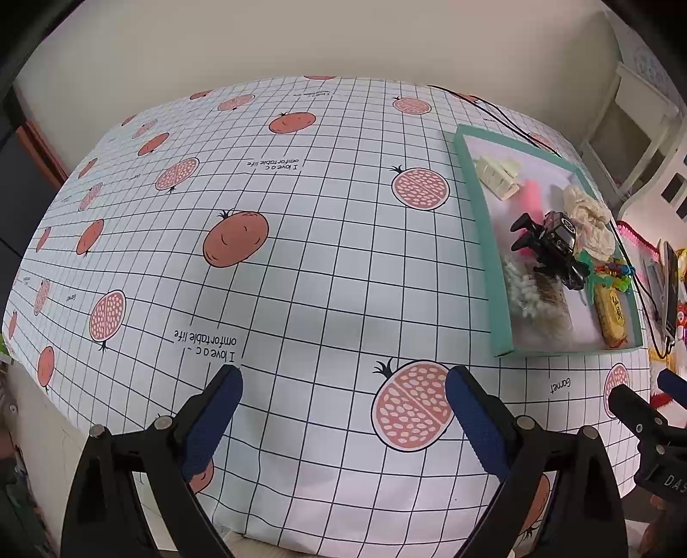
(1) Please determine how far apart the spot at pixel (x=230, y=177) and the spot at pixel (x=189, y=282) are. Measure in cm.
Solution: 14.3cm
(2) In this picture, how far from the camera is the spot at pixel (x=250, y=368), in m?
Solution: 0.189m
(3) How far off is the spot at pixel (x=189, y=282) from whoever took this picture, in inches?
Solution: 8.7in
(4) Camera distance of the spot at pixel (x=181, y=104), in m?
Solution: 0.419m
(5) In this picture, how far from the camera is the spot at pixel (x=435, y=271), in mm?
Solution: 218mm
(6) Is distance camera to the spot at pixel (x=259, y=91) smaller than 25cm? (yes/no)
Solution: No
